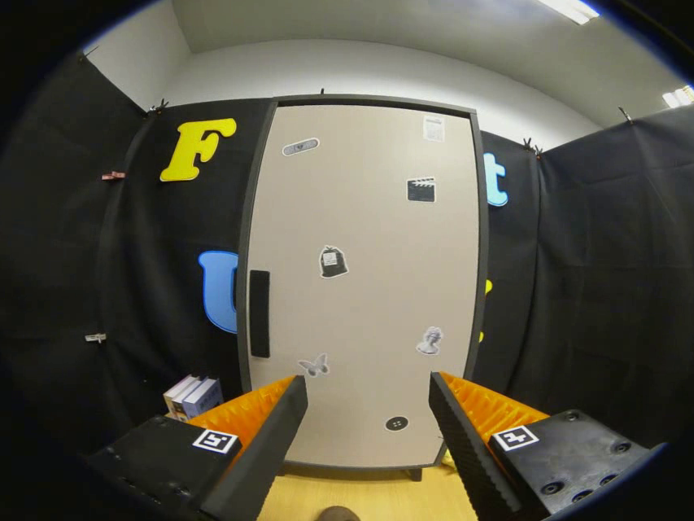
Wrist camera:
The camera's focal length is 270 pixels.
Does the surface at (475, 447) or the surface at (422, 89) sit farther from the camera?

the surface at (422, 89)

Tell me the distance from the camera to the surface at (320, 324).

38.0 cm

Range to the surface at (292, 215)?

38.6 cm

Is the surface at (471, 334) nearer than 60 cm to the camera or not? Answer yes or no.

yes

